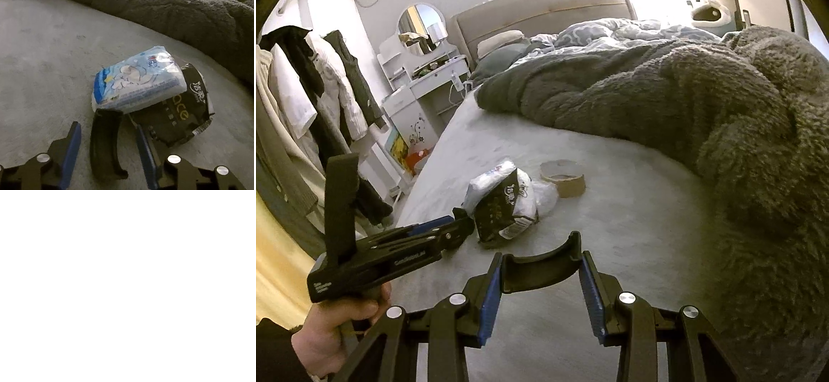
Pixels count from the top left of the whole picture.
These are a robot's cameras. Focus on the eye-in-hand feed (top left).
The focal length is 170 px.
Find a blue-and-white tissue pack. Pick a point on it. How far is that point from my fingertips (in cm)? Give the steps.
Where the fingertips would meet: at (108, 127), depth ≈ 13.1 cm
Blue-and-white tissue pack: at (137, 80), depth ≈ 12.9 cm
Forward = object depth − fingertip depth = 12.9 − 13.1 = -0.2 cm
Right of the fingertips ≈ 2.3 cm
Down from the fingertips ≈ -3.7 cm
Distance = √(forward² + right² + down²) = √((-0.2)² + 2.3² + (-3.7)²) = 4.4 cm
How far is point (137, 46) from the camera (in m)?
0.230
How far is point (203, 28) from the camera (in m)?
0.234
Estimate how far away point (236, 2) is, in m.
0.229
